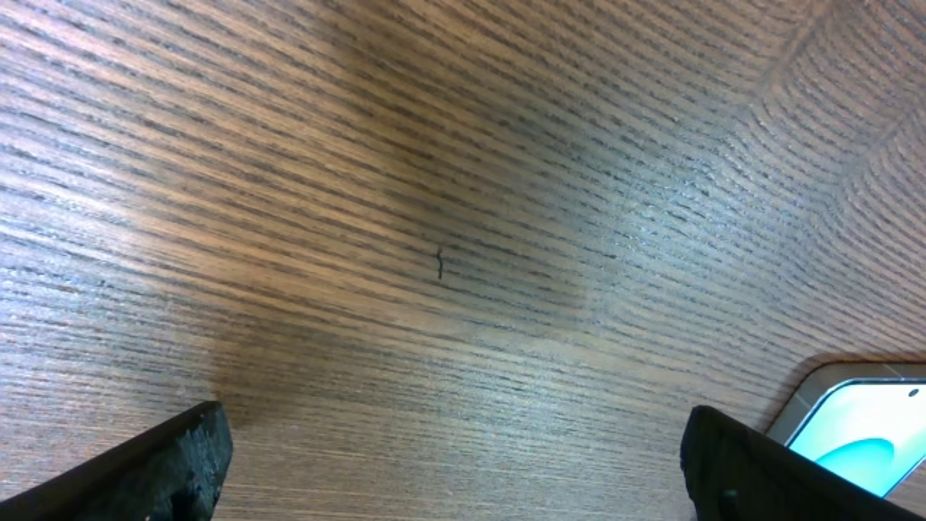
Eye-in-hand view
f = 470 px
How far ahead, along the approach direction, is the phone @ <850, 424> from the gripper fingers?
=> About 1.5in.
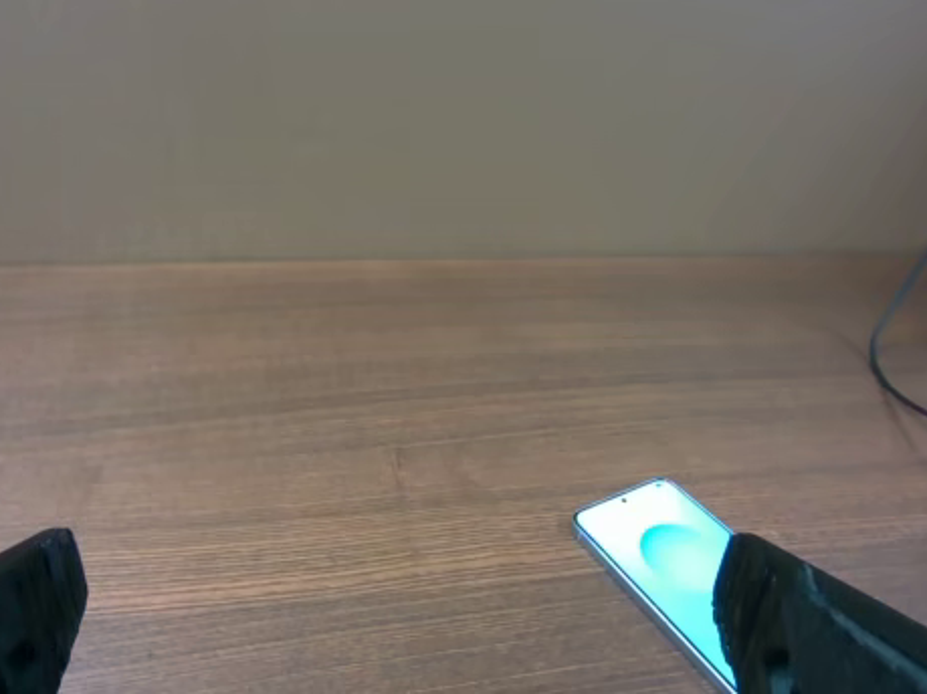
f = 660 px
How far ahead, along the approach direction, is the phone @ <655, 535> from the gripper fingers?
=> About 7.0in.
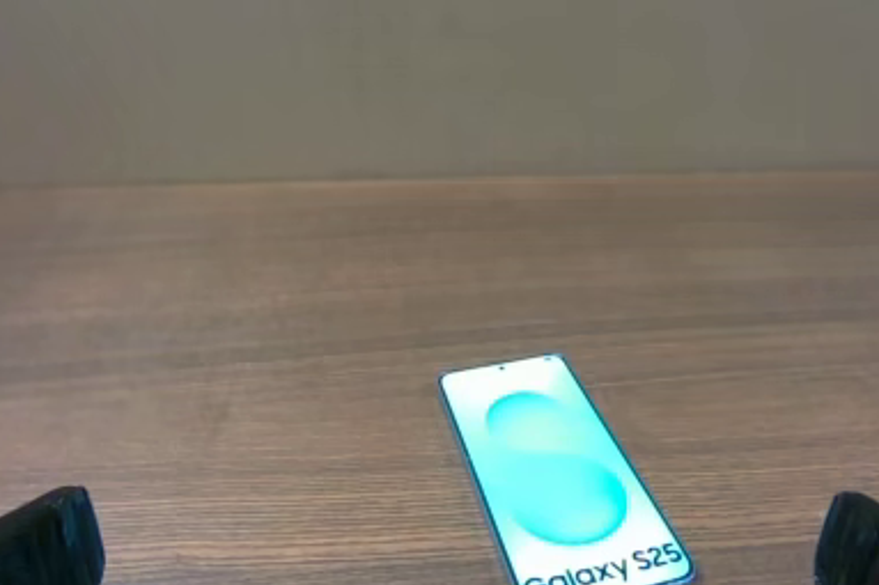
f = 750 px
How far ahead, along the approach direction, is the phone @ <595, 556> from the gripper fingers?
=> About 5.4in.
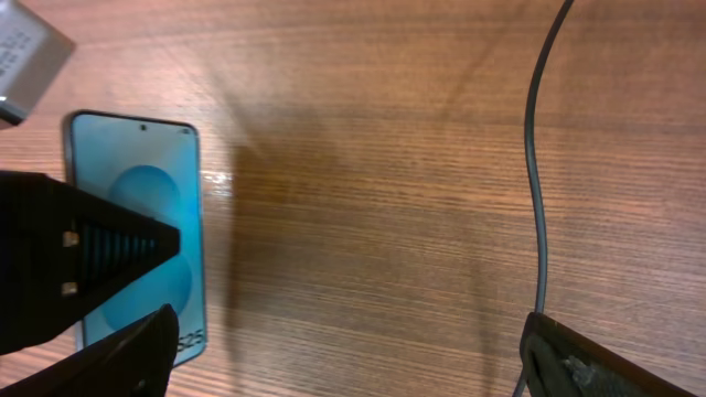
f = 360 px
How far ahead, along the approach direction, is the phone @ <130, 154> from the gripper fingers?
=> About 4.2in.
